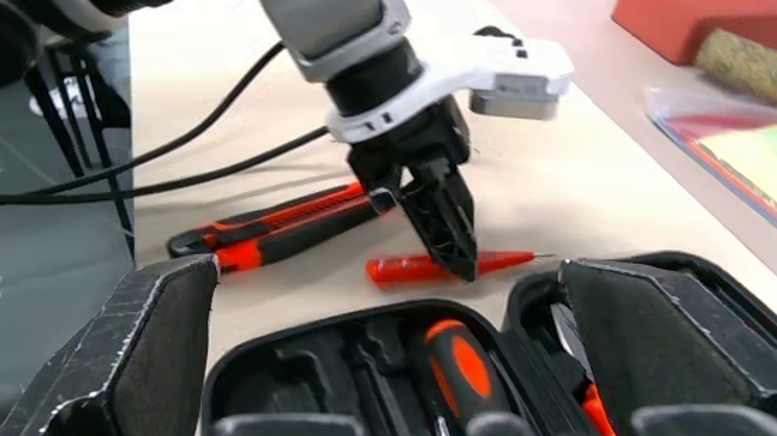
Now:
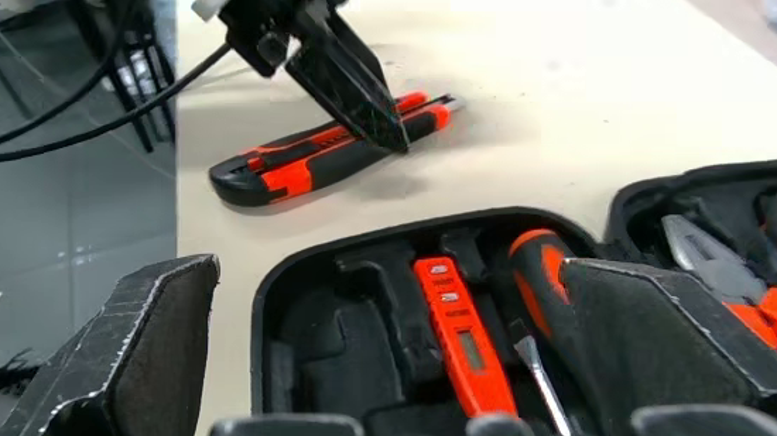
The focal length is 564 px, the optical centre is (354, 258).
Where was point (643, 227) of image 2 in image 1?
[536, 314]
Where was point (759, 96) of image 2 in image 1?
[638, 191]
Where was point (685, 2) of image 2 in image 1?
[583, 96]
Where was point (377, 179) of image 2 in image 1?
[316, 263]
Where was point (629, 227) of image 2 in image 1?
[522, 318]
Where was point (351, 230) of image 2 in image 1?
[288, 312]
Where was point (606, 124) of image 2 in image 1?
[513, 213]
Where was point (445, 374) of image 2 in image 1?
out of view
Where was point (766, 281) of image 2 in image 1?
hidden
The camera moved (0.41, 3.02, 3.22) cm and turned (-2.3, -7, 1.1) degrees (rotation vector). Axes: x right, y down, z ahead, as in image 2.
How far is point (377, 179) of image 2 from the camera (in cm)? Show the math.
Match in image 1: (316, 263)
Lens distortion: small
Without the rotation = (316, 263) rotated by (2.3, 7, -1.1) degrees = (385, 240)
Parallax in y = 240 − 179 = 61 px
Pixels from centre = 240 − 258 = -18 px
Depth = (focal length × move down − pixels from centre × move ahead) / parallax = (564 × 3.02 − (-18) × 3.22) / 61 = (1703.28 − (-57.96)) / 61 = 1761.24 / 61 = 28.9 cm
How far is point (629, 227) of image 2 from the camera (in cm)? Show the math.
Match in image 1: (522, 318)
Lens distortion: small
Without the rotation = (522, 318) rotated by (2.3, 7, -1.1) degrees = (600, 293)
Parallax in y = 293 − 227 = 66 px
Pixels from centre = 293 − 258 = 35 px
Depth = (focal length × move down − pixels from centre × move ahead) / parallax = (564 × 3.02 − 35 × 3.22) / 66 = (1703.28 − 112.7) / 66 = 1590.58 / 66 = 24.1 cm
